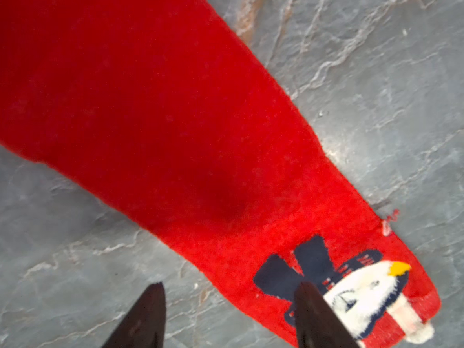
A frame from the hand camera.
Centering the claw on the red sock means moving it 4.5 cm left and 7.2 cm up.
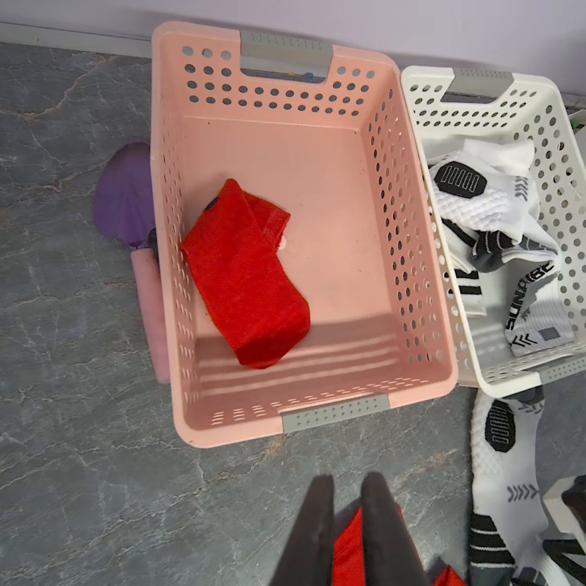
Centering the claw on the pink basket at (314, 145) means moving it 2.8 cm left and 6.1 cm up.
